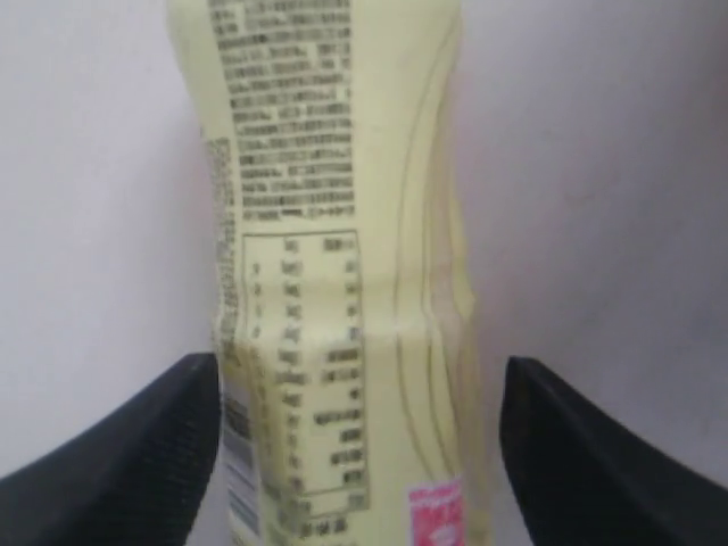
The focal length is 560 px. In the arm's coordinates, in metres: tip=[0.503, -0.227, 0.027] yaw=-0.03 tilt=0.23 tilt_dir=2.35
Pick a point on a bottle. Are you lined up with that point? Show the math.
Bottle: pixel (355, 443)
Spot straight below the gripper: (369, 397)
Error right in the image ≈ 0.000 m
Error up in the image ≈ 0.001 m
Image right, in the arm's axes = (cos(yaw), sin(yaw)) = (cos(-0.03), sin(-0.03)) = (1.000, -0.030)
Image up, in the arm's axes = (-sin(yaw), cos(yaw)) = (0.030, 1.000)
Move = error right · image right + error up · image up = 0.000 · (1.000, -0.030) + 0.001 · (0.030, 1.000) = (0.000, 0.001) m
Goal = tip + move = (0.503, -0.227) + (0.000, 0.001) = (0.503, -0.226) m
Distance to move = √(0.000² + 0.001²) = 0.001 m
Lined up (within 0.02 m)? 0.001 < 0.02, so yes
